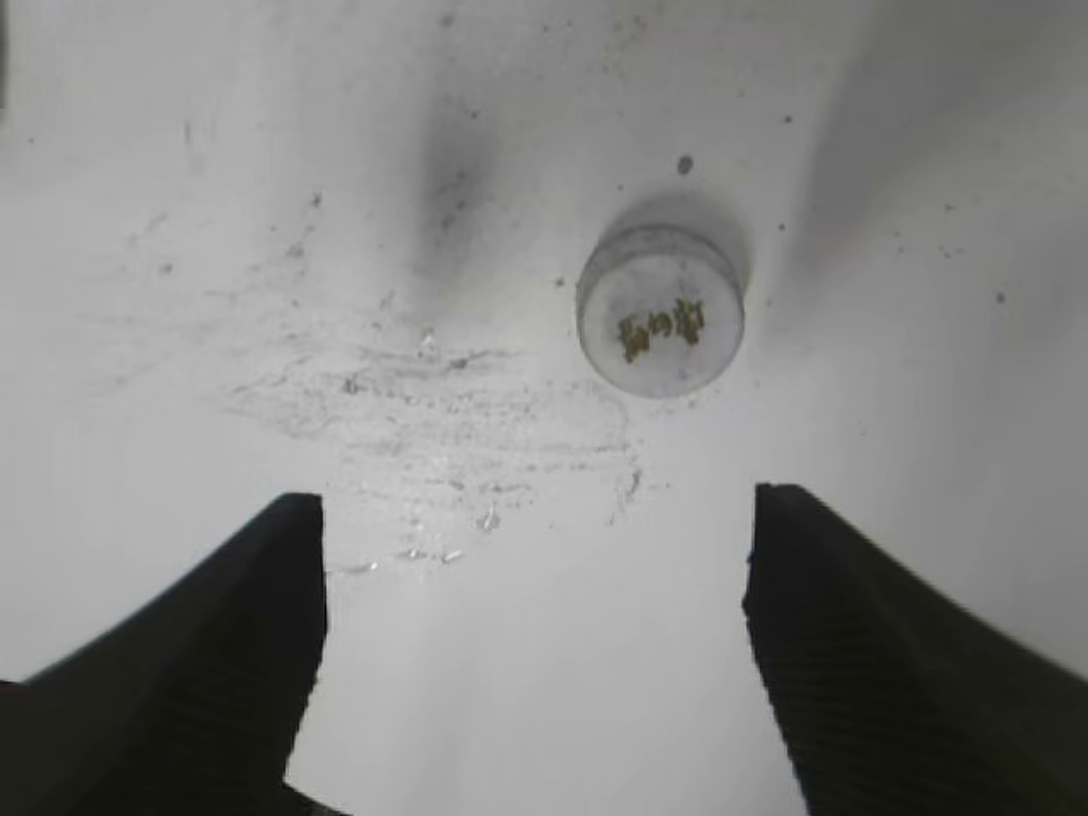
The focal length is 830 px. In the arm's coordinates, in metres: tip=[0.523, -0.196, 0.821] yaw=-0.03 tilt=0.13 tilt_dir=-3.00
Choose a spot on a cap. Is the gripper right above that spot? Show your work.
Cap: pixel (662, 310)
Going straight down, the gripper lands at: (567, 396)
Offset right in the image ~ 0.017 m
Offset up in the image ~ 0.024 m
Image right, in the arm's axes = (cos(yaw), sin(yaw)) = (cos(-0.03), sin(-0.03)) = (1.000, -0.030)
Image up, in the arm's axes = (-sin(yaw), cos(yaw)) = (0.030, 1.000)
Move = offset right * image right + offset up * image up = 0.017 * (1.000, -0.030) + 0.024 * (0.030, 1.000) = (0.018, 0.023) m
New position = tip + move = (0.523, -0.196) + (0.018, 0.023) = (0.541, -0.173) m
Distance to move = sqrt(0.018**2 + 0.023**2) = 0.029 m
Lined up (within 0.02 m)? 0.029 >= 0.02, so no
